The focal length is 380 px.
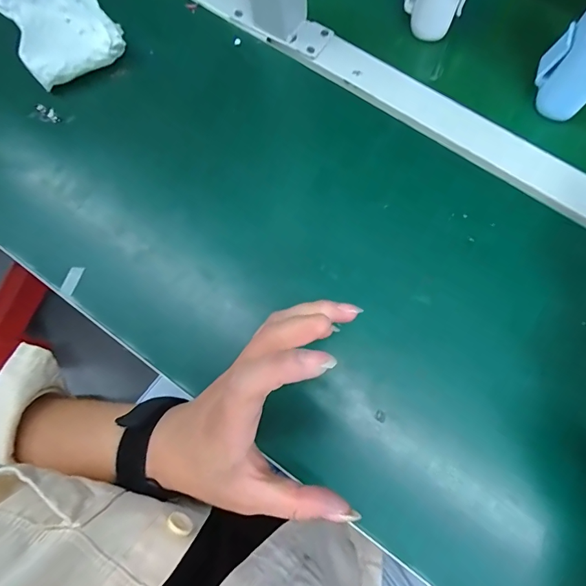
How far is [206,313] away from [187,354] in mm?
34

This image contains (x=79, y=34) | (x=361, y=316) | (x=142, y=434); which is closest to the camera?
(x=142, y=434)

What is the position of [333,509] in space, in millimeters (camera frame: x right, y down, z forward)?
(22, 115, 210)

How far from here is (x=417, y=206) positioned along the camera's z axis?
0.319 m

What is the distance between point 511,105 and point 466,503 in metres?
0.357

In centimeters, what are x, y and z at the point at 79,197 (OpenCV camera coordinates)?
(-17.9, -8.1, 33.2)

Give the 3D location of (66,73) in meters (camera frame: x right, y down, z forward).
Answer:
(-0.202, -0.197, 0.346)

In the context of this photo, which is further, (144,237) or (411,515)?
(144,237)

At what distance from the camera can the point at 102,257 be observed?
318mm

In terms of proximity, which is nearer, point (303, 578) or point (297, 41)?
point (303, 578)

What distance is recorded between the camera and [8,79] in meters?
0.429

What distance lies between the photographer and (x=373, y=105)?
0.345 metres

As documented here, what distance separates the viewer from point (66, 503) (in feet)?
0.699

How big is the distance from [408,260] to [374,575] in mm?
335

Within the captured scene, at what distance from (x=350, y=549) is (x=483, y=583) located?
0.570ft

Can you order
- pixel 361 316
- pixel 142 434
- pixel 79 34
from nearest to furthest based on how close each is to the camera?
pixel 142 434, pixel 361 316, pixel 79 34

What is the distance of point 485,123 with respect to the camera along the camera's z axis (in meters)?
0.349

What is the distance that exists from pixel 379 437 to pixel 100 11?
1.424ft

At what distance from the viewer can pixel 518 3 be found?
372 mm

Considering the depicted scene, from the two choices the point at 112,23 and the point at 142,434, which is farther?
the point at 112,23

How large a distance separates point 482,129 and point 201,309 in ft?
0.986

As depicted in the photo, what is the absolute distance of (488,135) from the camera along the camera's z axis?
340 millimetres

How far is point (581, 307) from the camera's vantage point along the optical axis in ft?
0.964
